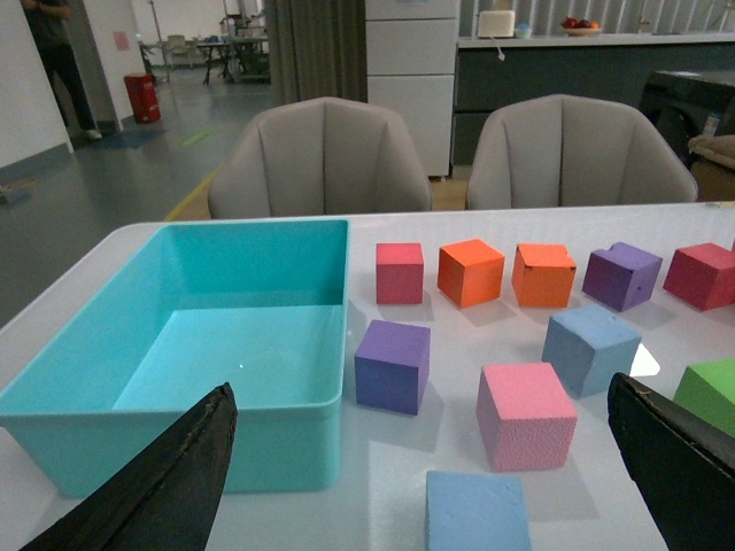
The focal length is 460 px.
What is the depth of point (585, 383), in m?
0.42
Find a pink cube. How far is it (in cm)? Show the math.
Pixel: (526, 413)
Edge pixels: (527, 364), (527, 470)
Apparent size = 470 - 364 = 106 px
Physical size ≈ 8.4 cm
Depth = focal length · physical size / apparent size = 460 · 8.4 / 106 = 36.5 cm
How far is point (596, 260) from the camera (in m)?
0.56
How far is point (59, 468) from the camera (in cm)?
33.1
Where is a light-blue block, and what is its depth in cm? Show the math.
Pixel: (476, 511)
Edge pixels: (426, 510), (525, 510)
Apparent size = 525 - 426 = 99 px
Physical size ≈ 6.0 cm
Depth = focal length · physical size / apparent size = 460 · 6.0 / 99 = 27.9 cm
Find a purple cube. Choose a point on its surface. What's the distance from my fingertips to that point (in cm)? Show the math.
Where the fingertips would meet: at (407, 378), depth ≈ 10.2 cm
Purple cube: at (392, 356), depth ≈ 40.1 cm
Ahead = object depth - fingertip depth = 40.1 - 10.2 = 29.9 cm
Right of the fingertips ≈ 1.3 cm
Down from the fingertips ≈ 4.4 cm
Straight-line distance = √(ahead² + right² + down²) = √(29.9² + 1.3² + 4.4²) = 30.2 cm
